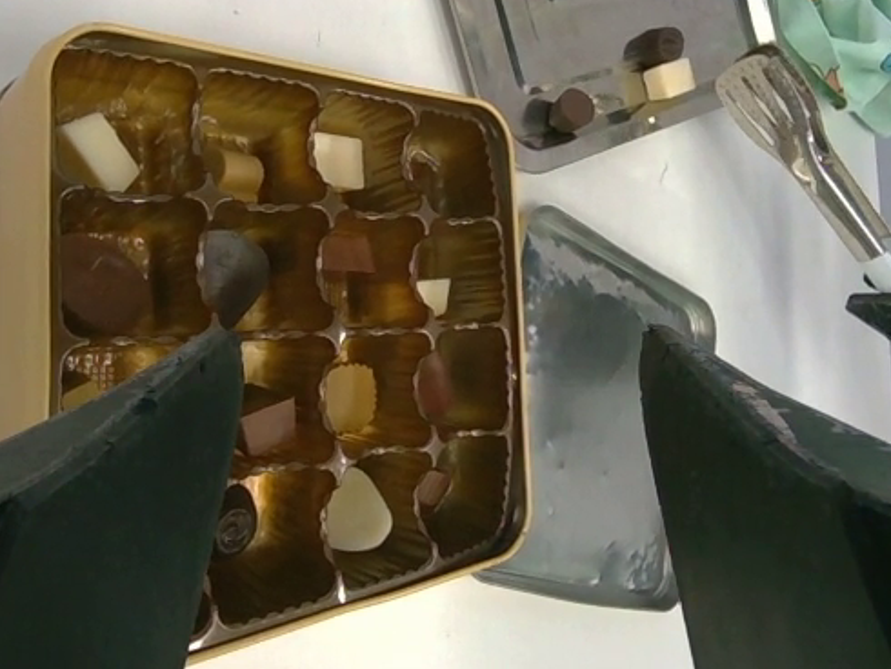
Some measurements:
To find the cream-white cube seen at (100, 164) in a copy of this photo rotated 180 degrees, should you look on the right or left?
right

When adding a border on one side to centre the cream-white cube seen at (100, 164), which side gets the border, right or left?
left

